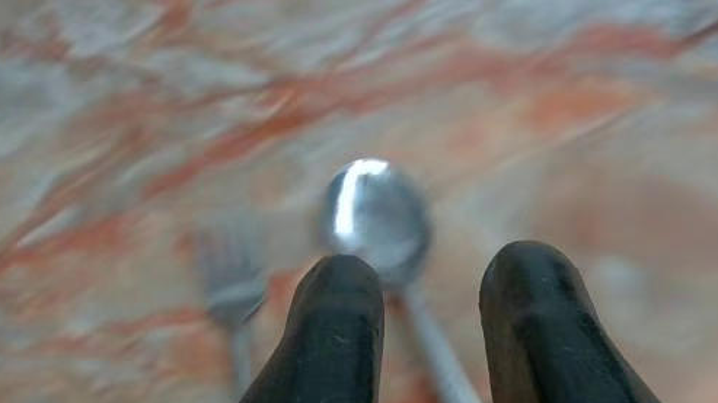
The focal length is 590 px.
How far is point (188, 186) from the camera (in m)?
0.289
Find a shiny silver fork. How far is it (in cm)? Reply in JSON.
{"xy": [230, 262], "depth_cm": 24.5}
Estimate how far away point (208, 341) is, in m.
0.216
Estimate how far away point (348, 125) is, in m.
0.314
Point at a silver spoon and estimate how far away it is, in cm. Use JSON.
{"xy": [376, 221], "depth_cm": 22.5}
